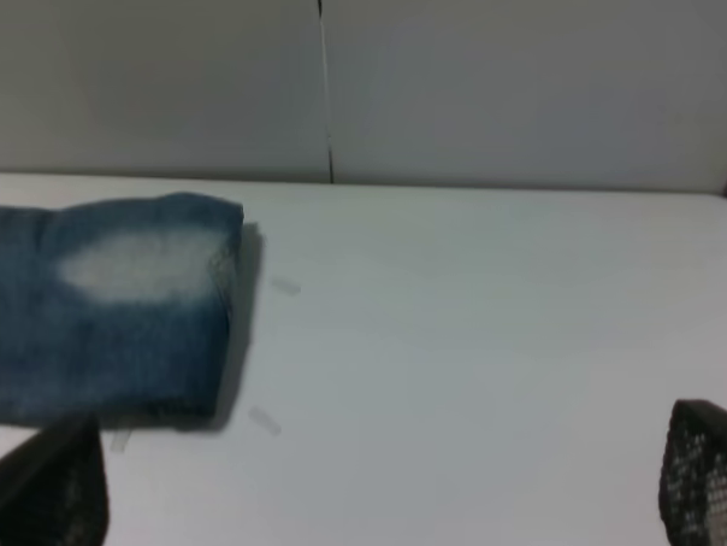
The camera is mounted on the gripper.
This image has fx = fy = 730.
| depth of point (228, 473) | 49.3cm. |
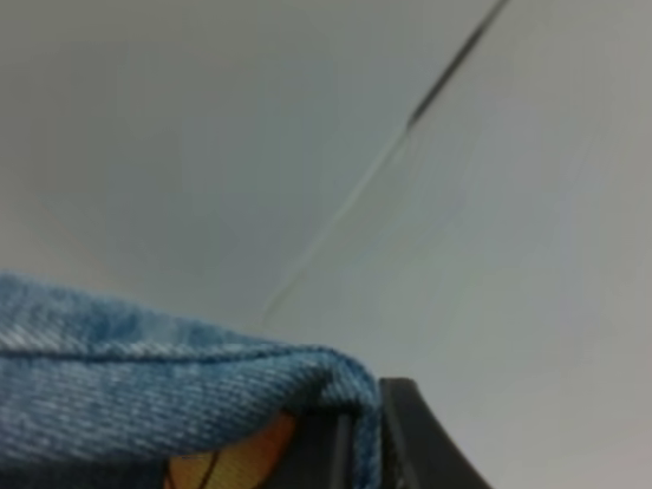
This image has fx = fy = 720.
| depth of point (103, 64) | 26.8cm. |
